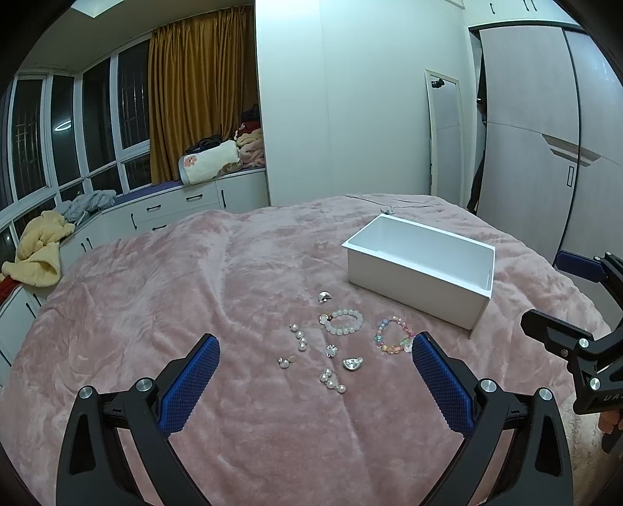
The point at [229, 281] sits 0.494 meters from the camera.
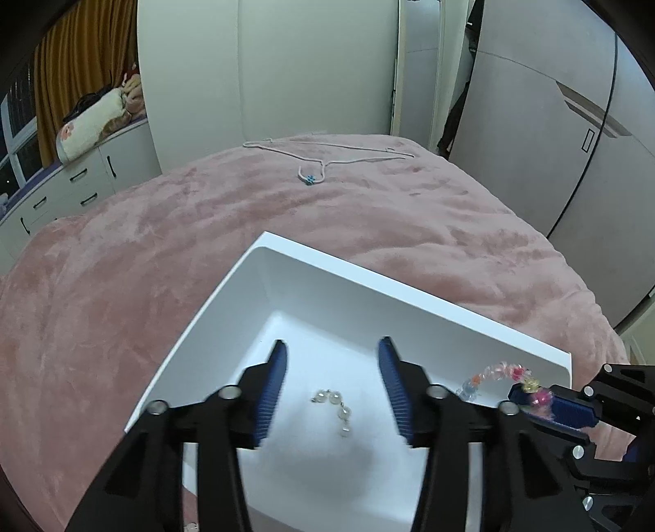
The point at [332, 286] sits 0.188 meters from the camera.
